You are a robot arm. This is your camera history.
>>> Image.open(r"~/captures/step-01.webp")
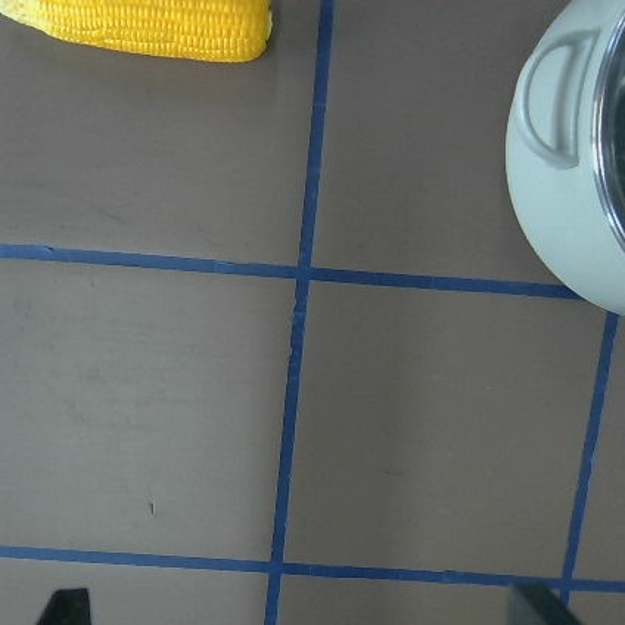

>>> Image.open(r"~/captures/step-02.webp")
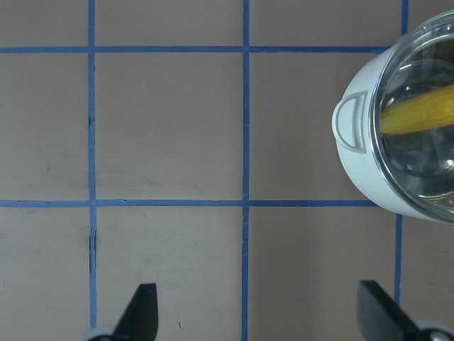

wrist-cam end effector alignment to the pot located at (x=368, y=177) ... right 16.0 centimetres and up 2.4 centimetres
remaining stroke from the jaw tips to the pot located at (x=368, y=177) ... 24.8 centimetres
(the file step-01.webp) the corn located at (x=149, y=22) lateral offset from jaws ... left 7.1 centimetres
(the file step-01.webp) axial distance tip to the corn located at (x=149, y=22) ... 30.6 centimetres
